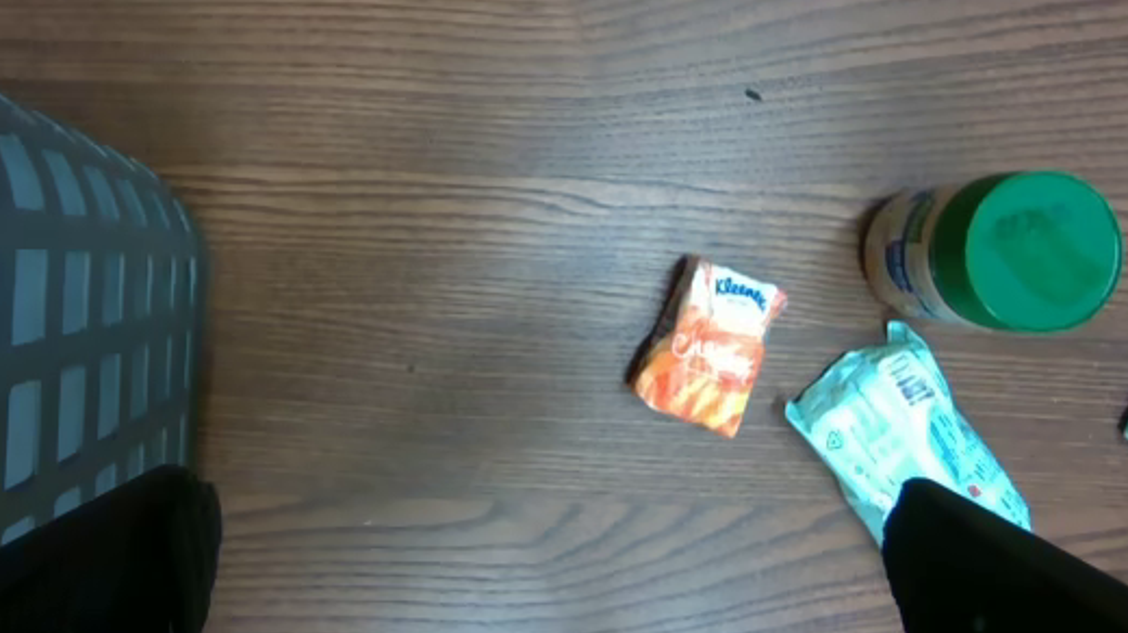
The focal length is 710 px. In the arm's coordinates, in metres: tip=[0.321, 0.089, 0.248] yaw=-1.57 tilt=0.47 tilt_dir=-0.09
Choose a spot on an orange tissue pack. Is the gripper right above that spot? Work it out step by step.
Orange tissue pack: at (706, 345)
Going straight down, the gripper lands at: (518, 335)
Error right in the image ≈ 0.086 m
Error up in the image ≈ -0.001 m
Image right, in the arm's axes = (cos(yaw), sin(yaw)) = (cos(-1.57), sin(-1.57)) = (0.001, -1.000)
Image up, in the arm's axes = (-sin(yaw), cos(yaw)) = (1.000, 0.001)
Move = error right × image right + error up × image up = 0.086 × (0.001, -1.000) + (-0.001) × (1.000, 0.001) = (-0.001, -0.086) m
Target = tip + move = (0.321, 0.089) + (-0.001, -0.086) = (0.320, 0.003) m
Distance to move = √((-0.001)² + (-0.086)²) = 0.086 m
Lined up (within 0.02 m)? 0.086 ≥ 0.02, so no
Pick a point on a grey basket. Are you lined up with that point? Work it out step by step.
Grey basket: at (31, 256)
Going straight down, the gripper lands at: (518, 335)
Error right in the image ≈ -0.137 m
Error up in the image ≈ 0.034 m
Image right, in the arm's axes = (cos(yaw), sin(yaw)) = (cos(-1.57), sin(-1.57)) = (0.001, -1.000)
Image up, in the arm's axes = (-sin(yaw), cos(yaw)) = (1.000, 0.001)
Move = error right × image right + error up × image up = -0.137 × (0.001, -1.000) + 0.034 × (1.000, 0.001) = (0.034, 0.137) m
Target = tip + move = (0.321, 0.089) + (0.034, 0.137) = (0.355, 0.226) m
Distance to move = √(0.034² + 0.137²) = 0.141 m
Lined up (within 0.02 m)? 0.141 ≥ 0.02, so no
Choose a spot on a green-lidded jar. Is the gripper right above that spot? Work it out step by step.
Green-lidded jar: at (990, 250)
Going straight down, the gripper lands at: (518, 335)
Error right in the image ≈ 0.185 m
Error up in the image ≈ 0.043 m
Image right, in the arm's axes = (cos(yaw), sin(yaw)) = (cos(-1.57), sin(-1.57)) = (0.001, -1.000)
Image up, in the arm's axes = (-sin(yaw), cos(yaw)) = (1.000, 0.001)
Move = error right × image right + error up × image up = 0.185 × (0.001, -1.000) + 0.043 × (1.000, 0.001) = (0.043, -0.185) m
Target = tip + move = (0.321, 0.089) + (0.043, -0.185) = (0.364, -0.096) m
Distance to move = √(0.043² + (-0.185)²) = 0.190 m
Lined up (within 0.02 m)? 0.190 ≥ 0.02, so no
